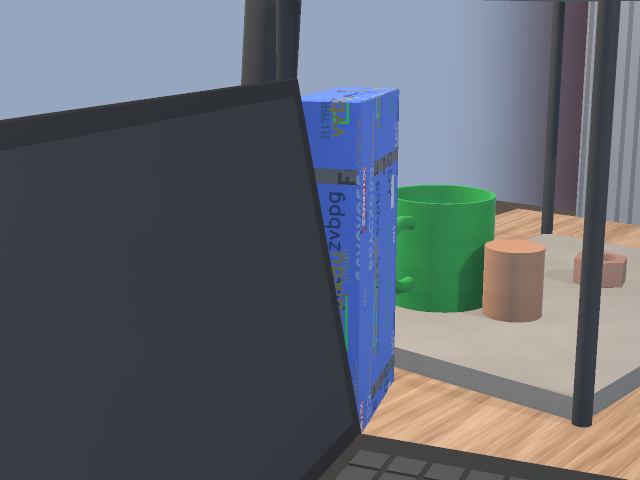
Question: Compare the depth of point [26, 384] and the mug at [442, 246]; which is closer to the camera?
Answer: Point [26, 384]

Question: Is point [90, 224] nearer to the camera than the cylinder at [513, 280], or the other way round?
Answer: Point [90, 224]

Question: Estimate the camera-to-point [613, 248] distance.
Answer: Approximately 90.9 centimetres

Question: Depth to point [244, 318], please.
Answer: Approximately 41.2 centimetres

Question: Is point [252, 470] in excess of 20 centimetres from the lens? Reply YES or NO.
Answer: YES

